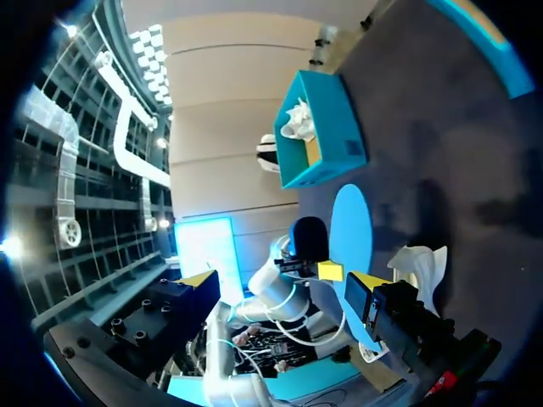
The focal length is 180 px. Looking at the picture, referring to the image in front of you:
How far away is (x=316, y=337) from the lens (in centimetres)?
111.9

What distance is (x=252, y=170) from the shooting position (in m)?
2.055

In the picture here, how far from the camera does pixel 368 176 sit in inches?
17.04

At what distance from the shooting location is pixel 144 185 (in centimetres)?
400.1

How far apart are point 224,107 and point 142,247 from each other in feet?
16.905

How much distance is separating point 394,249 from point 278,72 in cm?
222.9

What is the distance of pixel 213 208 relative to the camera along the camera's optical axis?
194.4cm

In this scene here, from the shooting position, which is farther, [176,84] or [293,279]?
[176,84]

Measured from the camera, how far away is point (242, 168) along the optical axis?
2.022 metres

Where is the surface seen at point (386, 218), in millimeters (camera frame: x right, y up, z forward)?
(252, -24, 387)

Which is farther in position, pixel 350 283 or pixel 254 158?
pixel 254 158

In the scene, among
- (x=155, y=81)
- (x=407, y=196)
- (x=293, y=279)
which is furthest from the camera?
(x=155, y=81)

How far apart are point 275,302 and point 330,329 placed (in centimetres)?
111.0

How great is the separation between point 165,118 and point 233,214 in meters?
4.993

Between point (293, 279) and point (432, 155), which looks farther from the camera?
point (293, 279)

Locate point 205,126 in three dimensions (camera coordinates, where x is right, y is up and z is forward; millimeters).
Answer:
(-954, 1002, 1877)

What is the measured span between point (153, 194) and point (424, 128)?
6517 mm

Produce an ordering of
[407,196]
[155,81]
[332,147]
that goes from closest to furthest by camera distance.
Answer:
[407,196] < [332,147] < [155,81]

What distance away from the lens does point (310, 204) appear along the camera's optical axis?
2.716 ft

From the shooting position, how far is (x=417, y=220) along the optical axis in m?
0.296

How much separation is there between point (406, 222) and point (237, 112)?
2.239 meters

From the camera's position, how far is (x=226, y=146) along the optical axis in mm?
1960

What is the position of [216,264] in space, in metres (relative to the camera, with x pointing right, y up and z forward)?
(-0.704, -0.587, 1.727)
